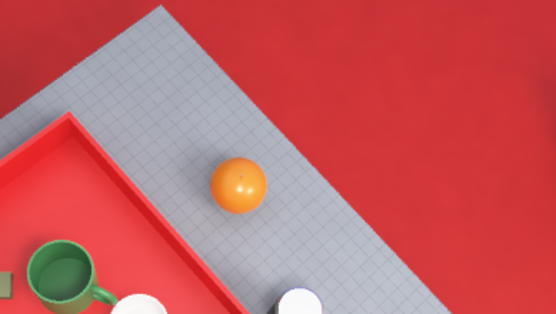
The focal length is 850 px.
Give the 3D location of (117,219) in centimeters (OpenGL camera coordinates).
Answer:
(-23.4, -9.1, -123.5)

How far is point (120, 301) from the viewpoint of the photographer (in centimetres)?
117.9

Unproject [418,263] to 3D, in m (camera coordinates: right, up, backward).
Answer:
(0.361, -0.275, -2.163)

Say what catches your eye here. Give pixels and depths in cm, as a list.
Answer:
- mug (66, 279): 119.0 cm

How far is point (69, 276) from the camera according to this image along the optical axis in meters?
1.192

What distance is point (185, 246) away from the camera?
1.161 metres

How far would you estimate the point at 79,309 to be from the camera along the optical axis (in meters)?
1.156

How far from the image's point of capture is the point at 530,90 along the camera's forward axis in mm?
2389

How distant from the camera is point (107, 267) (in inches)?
47.55

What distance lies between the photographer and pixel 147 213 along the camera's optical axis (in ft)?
3.944

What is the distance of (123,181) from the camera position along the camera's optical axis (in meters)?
1.192
